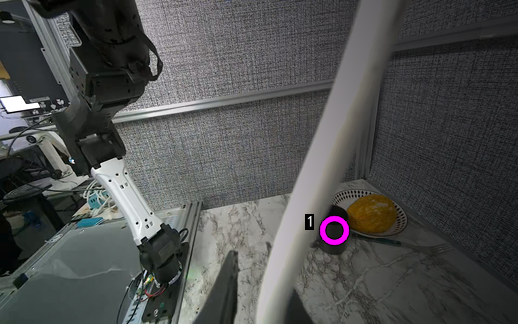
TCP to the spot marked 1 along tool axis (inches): 11
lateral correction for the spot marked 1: right
